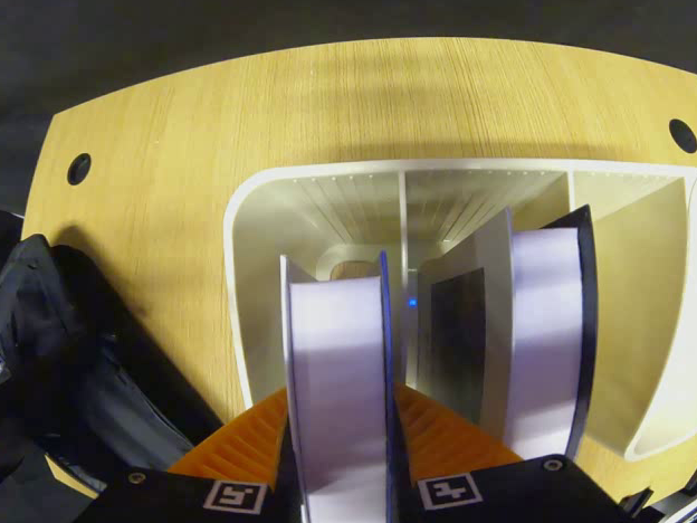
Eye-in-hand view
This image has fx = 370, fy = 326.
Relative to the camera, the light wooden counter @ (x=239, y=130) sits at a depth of 36.6 cm.
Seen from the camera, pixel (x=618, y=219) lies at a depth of 20.4 cm.
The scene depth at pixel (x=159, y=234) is 36.5 cm.
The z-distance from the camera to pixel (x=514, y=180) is 16.2 cm.
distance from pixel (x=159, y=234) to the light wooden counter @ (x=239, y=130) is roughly 16.3 cm
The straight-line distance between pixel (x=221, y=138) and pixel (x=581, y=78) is 44.9 cm.
